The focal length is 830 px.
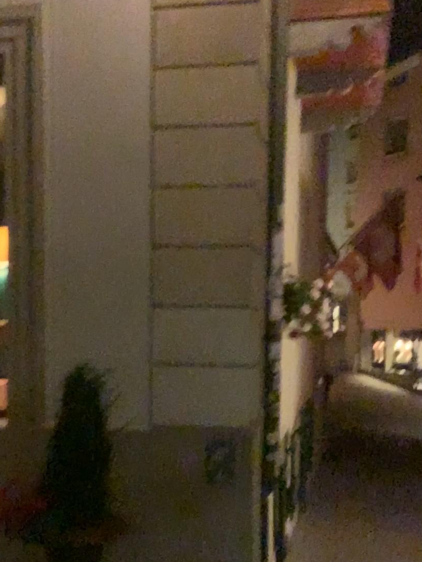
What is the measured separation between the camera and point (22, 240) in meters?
4.51

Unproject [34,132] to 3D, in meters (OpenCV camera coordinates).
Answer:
(-0.97, -0.81, 4.55)

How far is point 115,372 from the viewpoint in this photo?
174 inches

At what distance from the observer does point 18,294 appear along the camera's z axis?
452 centimetres

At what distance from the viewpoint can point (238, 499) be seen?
4285 millimetres

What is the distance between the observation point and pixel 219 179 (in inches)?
174

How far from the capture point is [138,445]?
437 cm

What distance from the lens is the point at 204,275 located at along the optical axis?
14.4ft

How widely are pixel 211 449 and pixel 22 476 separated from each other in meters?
1.09

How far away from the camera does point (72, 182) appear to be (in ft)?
14.8

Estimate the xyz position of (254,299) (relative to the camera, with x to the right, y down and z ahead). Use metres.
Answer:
(0.23, 0.10, 4.48)

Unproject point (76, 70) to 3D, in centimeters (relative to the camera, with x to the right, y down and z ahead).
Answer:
(-73, -114, 453)

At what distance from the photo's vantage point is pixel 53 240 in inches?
177
